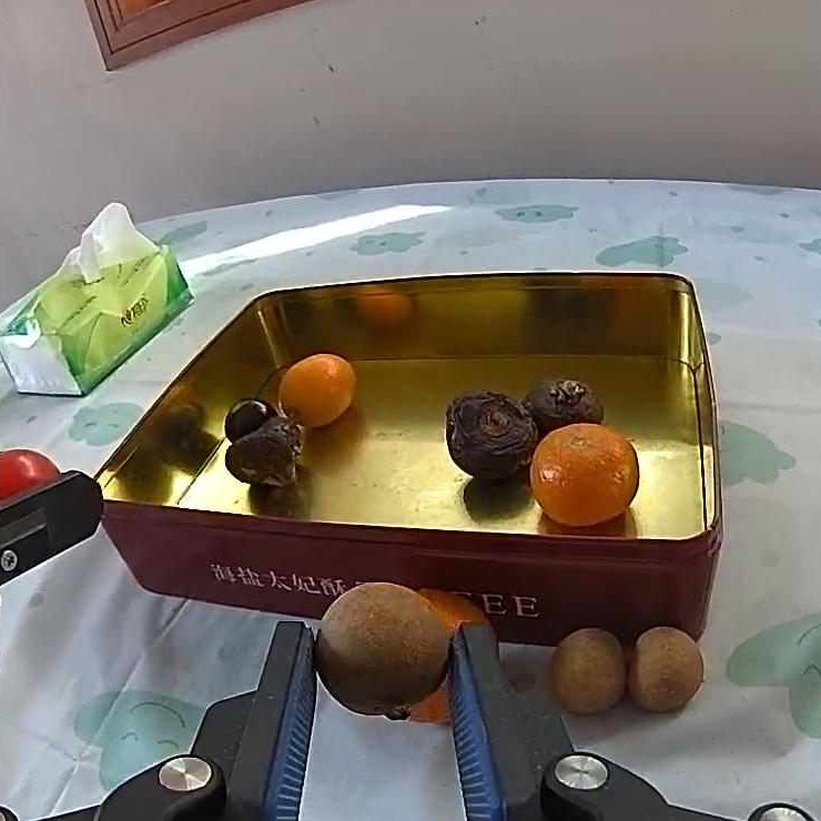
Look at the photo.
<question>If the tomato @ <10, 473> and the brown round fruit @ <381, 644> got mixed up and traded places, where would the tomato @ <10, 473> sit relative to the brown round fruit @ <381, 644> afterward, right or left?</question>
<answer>right</answer>
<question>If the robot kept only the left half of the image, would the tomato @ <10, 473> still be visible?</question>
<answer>yes</answer>
